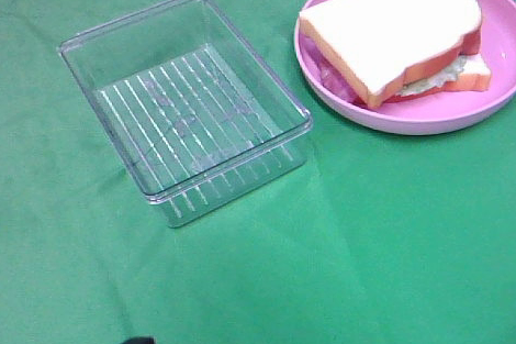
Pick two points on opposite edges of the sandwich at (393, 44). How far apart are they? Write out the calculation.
Actual size ≈ 13.5 cm
Endpoints: (321, 54), (480, 33)
Size in pixels = √((480 − 321)² + (54 − 33)²) = 160 px
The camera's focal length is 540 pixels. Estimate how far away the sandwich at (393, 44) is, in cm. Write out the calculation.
Depth = focal length × actual size / size in pixels = 540 × 13.5 / 160 = 45.6 cm
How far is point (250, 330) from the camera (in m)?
0.368
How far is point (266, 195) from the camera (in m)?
0.426
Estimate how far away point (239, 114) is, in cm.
47.0
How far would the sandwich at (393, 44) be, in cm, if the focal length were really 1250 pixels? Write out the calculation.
Depth = focal length × actual size / size in pixels = 1250 × 13.5 / 160 = 105.5 cm
